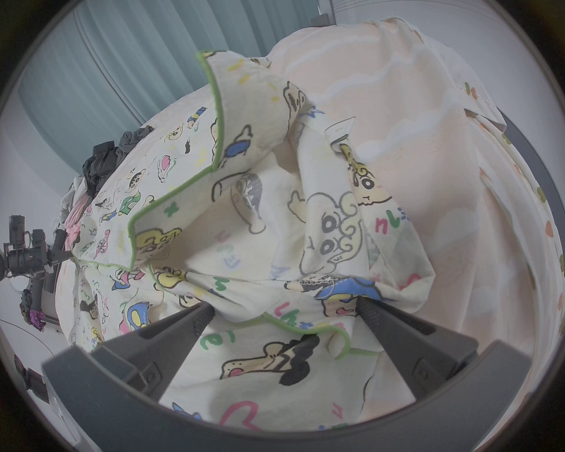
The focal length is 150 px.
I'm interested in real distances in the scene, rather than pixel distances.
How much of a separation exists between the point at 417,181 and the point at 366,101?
73 mm

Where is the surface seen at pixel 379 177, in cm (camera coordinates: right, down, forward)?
(5.7, -2.9, 7.8)

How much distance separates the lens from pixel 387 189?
0.244ft

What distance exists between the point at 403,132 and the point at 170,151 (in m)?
0.249

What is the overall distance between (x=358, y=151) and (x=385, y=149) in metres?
0.017

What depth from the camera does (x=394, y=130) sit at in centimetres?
7.4

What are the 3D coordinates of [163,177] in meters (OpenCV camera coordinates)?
(-0.140, -0.058, 0.147)

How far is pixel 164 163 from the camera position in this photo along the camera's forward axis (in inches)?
6.19

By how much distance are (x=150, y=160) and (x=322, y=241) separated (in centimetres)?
26.1

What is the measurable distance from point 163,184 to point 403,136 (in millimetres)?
223

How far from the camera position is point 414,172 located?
0.213 ft

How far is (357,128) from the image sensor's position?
0.087 meters

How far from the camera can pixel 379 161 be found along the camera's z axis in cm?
7.8

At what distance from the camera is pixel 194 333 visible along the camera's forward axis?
0.065m

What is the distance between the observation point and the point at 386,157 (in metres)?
0.076

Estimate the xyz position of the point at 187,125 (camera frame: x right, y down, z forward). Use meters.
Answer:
(-0.143, -0.151, 0.179)

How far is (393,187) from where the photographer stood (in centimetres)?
7.3
